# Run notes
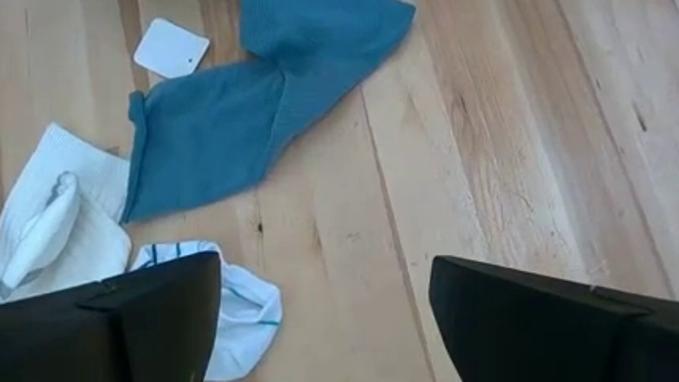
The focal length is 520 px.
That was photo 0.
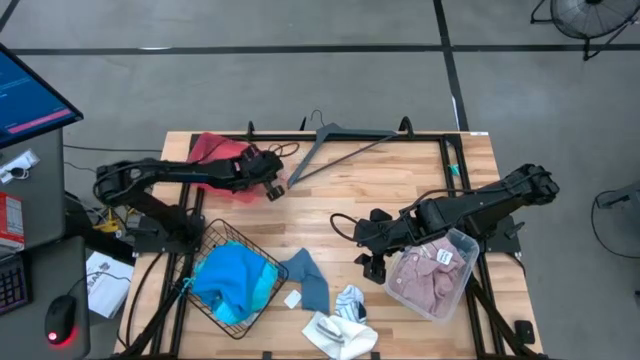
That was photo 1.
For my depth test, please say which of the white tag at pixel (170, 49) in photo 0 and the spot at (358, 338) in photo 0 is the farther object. the white tag at pixel (170, 49) in photo 0
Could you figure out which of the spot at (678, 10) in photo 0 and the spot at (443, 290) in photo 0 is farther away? the spot at (678, 10) in photo 0
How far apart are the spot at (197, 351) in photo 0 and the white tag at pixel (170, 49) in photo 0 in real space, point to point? 28.7 centimeters
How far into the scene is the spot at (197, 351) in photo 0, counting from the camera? 9.1 centimeters
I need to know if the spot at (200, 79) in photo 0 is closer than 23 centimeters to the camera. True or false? false
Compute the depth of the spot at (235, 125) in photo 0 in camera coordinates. 31.2 centimeters
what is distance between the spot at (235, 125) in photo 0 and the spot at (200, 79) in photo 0 3.8 centimeters
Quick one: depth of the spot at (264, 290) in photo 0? 28.8 centimeters
